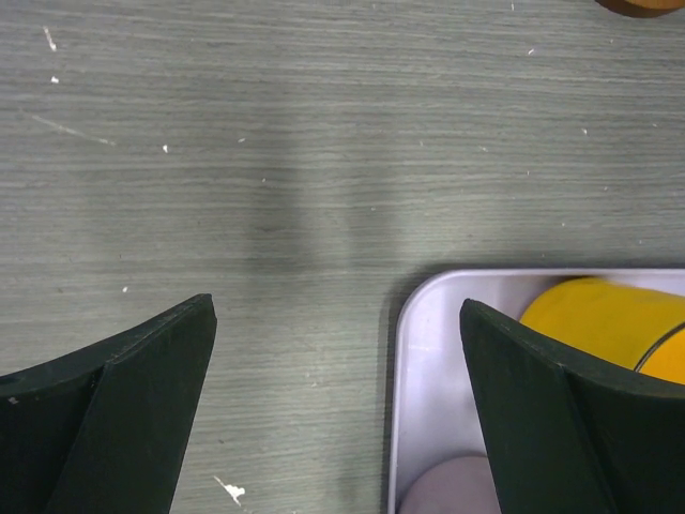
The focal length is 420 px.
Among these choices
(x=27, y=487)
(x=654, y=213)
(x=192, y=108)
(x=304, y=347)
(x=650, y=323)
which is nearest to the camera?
(x=27, y=487)

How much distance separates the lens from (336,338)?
22.9 cm

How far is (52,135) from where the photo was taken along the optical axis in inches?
7.63

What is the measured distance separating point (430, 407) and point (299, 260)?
114 millimetres

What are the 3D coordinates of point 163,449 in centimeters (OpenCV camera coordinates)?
(-4.6, 4.9, 10.7)

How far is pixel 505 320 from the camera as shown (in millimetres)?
119

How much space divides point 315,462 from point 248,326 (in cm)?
8.9

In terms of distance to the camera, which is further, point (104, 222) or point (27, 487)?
point (104, 222)

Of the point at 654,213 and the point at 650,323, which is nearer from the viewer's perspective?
the point at 650,323

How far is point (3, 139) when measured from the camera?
0.191m

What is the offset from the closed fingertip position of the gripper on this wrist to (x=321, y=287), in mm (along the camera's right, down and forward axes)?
(-9, -2, 74)

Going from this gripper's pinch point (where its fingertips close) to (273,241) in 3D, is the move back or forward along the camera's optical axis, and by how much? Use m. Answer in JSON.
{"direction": "forward", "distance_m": 0.067}

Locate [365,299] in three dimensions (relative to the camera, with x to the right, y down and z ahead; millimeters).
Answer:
(12, 22, 229)

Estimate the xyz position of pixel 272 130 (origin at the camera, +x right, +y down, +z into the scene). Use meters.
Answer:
(-0.035, -0.064, 0.208)

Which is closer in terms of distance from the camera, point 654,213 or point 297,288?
point 297,288

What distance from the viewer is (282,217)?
0.706ft

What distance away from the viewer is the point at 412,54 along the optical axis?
0.213m

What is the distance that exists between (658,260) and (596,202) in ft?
0.190

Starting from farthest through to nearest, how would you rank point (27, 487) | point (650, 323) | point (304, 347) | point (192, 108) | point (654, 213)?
1. point (654, 213)
2. point (304, 347)
3. point (192, 108)
4. point (650, 323)
5. point (27, 487)

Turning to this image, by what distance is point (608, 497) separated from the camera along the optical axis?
0.071 meters

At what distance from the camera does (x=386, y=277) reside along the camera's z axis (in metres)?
0.229

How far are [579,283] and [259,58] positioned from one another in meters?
0.204

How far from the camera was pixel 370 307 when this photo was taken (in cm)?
23.0

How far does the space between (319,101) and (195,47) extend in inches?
2.49

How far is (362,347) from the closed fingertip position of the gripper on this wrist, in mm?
90

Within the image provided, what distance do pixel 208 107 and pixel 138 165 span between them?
0.044 meters

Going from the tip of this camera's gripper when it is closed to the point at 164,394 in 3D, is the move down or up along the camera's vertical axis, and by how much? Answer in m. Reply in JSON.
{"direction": "down", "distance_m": 0.018}
